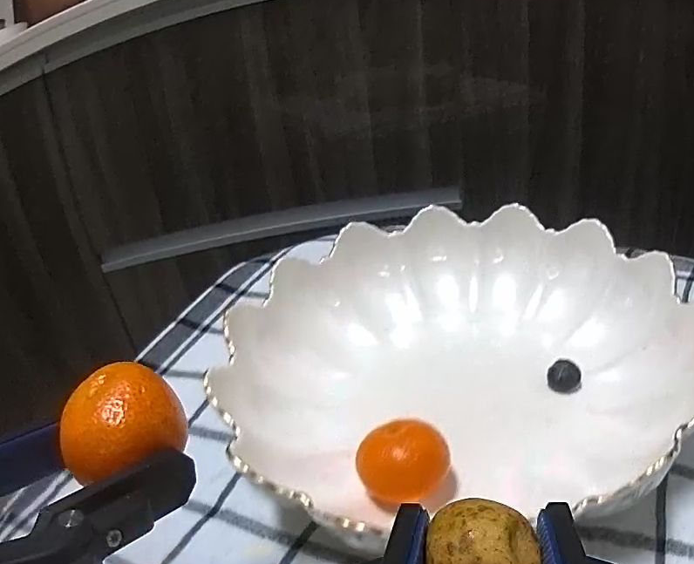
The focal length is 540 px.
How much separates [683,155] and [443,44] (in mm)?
412

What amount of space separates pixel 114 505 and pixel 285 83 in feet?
2.188

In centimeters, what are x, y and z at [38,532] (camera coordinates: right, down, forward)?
(-7.8, 5.3, 10.3)

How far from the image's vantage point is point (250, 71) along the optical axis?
2.291 feet

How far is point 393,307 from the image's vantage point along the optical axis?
0.396 m

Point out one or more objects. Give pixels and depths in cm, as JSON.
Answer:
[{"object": "brownish-yellow round fruit", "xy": [482, 556], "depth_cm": 9.3}]

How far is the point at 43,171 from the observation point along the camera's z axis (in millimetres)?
764

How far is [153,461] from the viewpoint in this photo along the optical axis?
14.3 cm

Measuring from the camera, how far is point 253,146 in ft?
2.469

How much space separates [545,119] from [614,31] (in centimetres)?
16.9

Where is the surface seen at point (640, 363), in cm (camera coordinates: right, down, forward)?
(17.7, 4.6, 28.9)

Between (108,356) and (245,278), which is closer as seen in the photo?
(245,278)

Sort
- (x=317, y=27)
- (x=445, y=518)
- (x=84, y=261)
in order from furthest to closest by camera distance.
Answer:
1. (x=84, y=261)
2. (x=317, y=27)
3. (x=445, y=518)

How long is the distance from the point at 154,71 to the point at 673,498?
2.537ft

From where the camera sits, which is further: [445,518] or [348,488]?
[348,488]

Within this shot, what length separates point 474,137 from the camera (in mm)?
732

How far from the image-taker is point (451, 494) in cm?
25.5

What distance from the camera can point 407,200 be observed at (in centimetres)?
78.3
